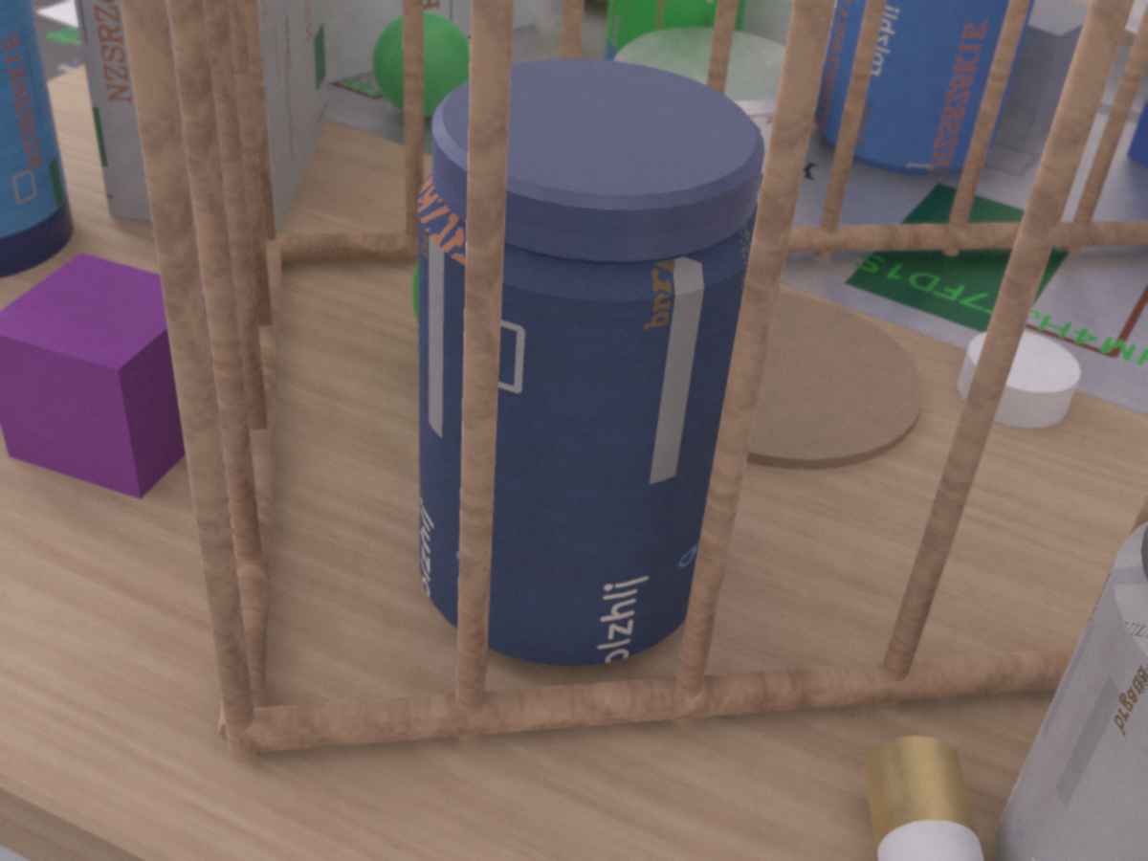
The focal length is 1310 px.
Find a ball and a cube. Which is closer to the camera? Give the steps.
Ball: pixel (437, 61), depth ≈ 53.2 cm
Cube: pixel (92, 377), depth ≈ 33.6 cm
Compare the depths: 33.6 < 53.2
Closer: cube
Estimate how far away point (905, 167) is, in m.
0.541
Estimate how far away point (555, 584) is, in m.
0.295
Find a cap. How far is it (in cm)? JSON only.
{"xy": [1029, 382], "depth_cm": 40.7}
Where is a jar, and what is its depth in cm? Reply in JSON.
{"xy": [588, 350], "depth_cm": 25.6}
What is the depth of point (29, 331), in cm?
34.1
